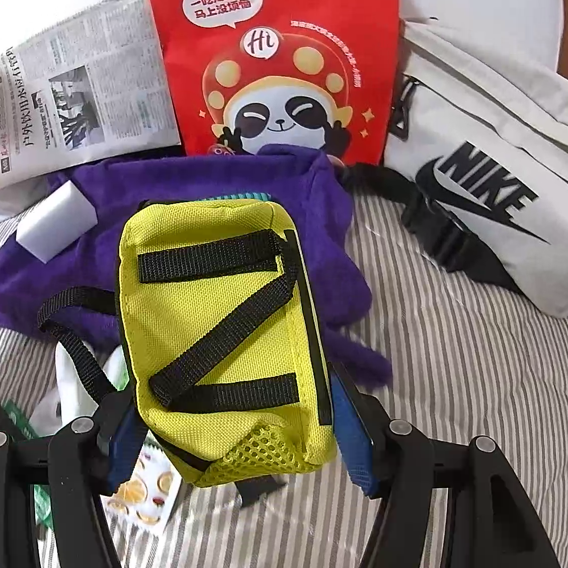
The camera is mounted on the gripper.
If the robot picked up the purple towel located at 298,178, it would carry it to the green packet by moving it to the left in the frame.
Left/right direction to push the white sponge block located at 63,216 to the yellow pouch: right.
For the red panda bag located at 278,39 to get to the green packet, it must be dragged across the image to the left.
